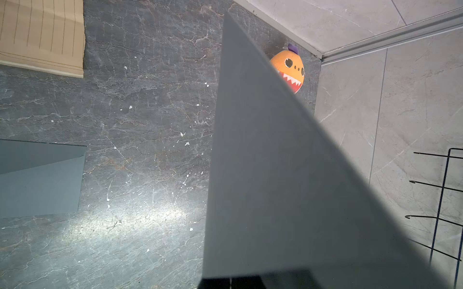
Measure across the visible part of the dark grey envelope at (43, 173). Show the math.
Physical span ≈ 11.0 cm
Edge pixels: (43, 142), (43, 214)
Span in pixels = 214 - 142 = 72 px
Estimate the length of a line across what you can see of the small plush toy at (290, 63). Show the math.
Physical span ≈ 9.4 cm
Edge pixels: (281, 51), (303, 80)
Span in pixels = √((303 - 281)² + (80 - 51)²) = 36 px
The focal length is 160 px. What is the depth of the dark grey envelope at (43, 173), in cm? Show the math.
Distance from the camera = focal length × physical span / span in pixels = 160 × 11.0 / 72 = 24.4 cm
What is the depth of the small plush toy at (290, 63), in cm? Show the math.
Distance from the camera = focal length × physical span / span in pixels = 160 × 9.4 / 36 = 41.8 cm
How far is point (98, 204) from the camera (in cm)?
30.1
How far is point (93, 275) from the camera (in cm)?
30.5
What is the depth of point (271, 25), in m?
0.505
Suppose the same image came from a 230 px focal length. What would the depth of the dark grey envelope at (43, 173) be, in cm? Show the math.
Distance from the camera = focal length × physical span / span in pixels = 230 × 11.0 / 72 = 35.1 cm
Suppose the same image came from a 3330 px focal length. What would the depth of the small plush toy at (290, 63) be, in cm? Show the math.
Distance from the camera = focal length × physical span / span in pixels = 3330 × 9.4 / 36 = 869.5 cm
